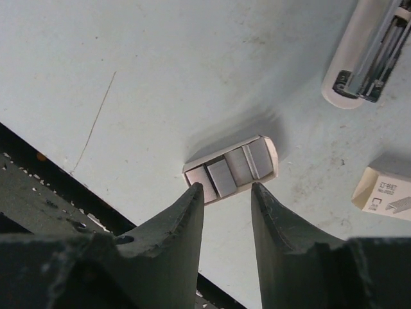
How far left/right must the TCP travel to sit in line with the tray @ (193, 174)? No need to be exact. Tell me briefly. 2 centimetres left, roughly.
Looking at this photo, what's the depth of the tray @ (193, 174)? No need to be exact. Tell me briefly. 18 centimetres, roughly.
